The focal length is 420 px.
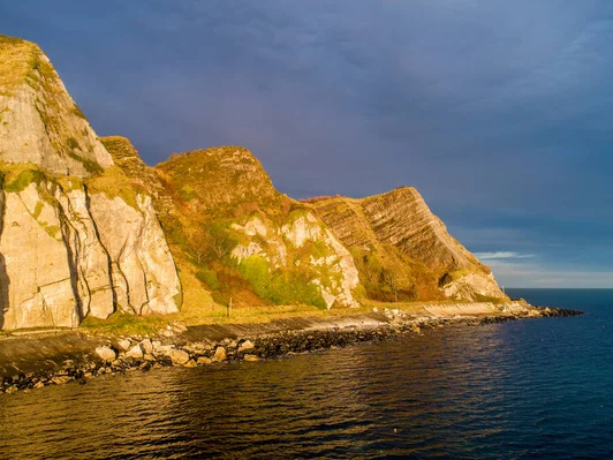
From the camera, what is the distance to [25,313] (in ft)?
149

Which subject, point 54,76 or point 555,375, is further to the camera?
point 54,76

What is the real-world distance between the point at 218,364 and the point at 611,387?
3730 centimetres

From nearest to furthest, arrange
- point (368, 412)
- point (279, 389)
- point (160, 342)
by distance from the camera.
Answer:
point (368, 412), point (279, 389), point (160, 342)

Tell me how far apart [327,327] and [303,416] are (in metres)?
46.7

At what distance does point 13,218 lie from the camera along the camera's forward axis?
46.8m

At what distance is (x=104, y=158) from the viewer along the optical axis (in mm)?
72309

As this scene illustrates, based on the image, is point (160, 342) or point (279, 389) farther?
point (160, 342)

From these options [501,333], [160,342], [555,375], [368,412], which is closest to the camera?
[368,412]

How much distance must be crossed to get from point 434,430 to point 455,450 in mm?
3255

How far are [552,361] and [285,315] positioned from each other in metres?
41.6

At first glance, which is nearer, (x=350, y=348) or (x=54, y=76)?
(x=350, y=348)

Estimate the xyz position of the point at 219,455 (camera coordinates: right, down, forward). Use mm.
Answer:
(-4487, 11641, 21849)

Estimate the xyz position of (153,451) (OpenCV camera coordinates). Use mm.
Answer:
(-8001, 11591, 22188)

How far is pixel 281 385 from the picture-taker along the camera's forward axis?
120 ft

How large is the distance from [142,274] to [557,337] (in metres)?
70.0

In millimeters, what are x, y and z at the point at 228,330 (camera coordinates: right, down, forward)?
(-11354, 14627, 61842)

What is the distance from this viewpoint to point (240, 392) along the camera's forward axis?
34.0 meters

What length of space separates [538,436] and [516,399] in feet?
29.1

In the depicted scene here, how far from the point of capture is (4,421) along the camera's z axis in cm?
2641

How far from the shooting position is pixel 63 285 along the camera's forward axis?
48656 millimetres

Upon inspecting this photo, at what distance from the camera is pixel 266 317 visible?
7140cm

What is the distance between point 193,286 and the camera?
72.6 m
